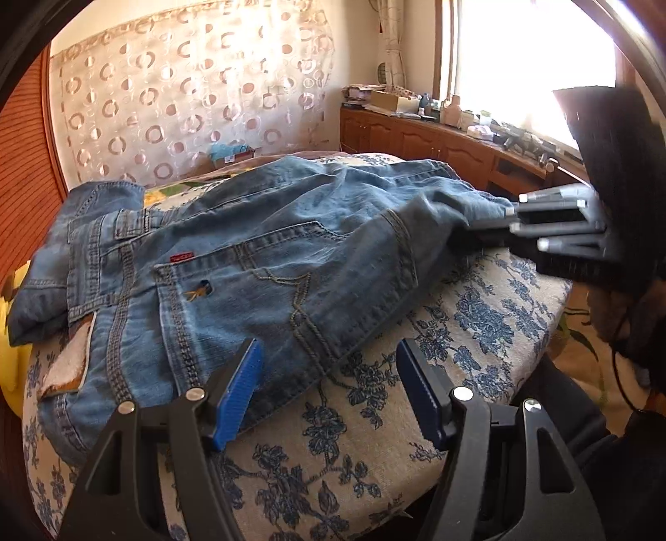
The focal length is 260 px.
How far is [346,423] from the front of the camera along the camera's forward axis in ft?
0.409

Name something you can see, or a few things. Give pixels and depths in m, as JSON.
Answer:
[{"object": "floral bed", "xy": [479, 333], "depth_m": 0.171}]

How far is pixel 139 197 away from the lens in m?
0.290

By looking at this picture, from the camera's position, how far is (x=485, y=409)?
6.0 cm

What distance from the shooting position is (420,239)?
0.152 m

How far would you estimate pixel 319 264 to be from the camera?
16.1 cm

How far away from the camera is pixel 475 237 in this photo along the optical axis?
149 millimetres

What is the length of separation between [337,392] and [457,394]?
0.085 meters

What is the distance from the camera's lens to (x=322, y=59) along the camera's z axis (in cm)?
153.9

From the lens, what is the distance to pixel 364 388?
142mm

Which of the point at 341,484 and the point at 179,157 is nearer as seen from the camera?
the point at 341,484

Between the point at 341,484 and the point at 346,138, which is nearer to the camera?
the point at 341,484

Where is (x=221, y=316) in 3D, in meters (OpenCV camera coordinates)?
(-0.062, 0.023, 0.135)

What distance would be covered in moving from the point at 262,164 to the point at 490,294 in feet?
4.291

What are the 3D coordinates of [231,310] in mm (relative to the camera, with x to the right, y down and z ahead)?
(-57, 19, 138)

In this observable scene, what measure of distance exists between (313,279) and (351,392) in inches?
2.81

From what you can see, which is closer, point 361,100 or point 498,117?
point 498,117

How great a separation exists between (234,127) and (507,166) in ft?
6.190
